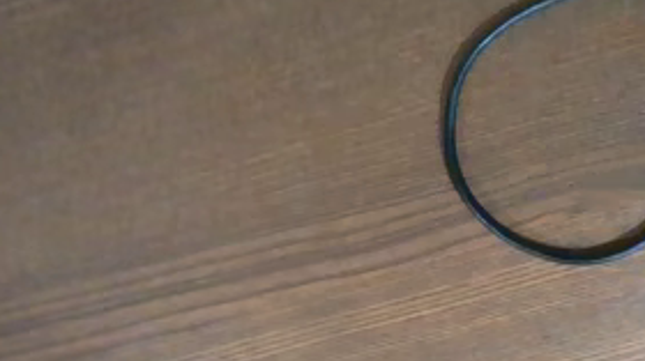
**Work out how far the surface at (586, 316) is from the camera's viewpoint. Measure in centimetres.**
34.1

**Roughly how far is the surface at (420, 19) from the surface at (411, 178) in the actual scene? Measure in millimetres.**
77

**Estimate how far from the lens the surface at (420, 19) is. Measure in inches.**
14.3

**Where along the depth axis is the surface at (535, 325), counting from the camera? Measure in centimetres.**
34.7

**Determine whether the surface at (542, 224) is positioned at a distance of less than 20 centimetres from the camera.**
No.

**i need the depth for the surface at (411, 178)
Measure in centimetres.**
36.4

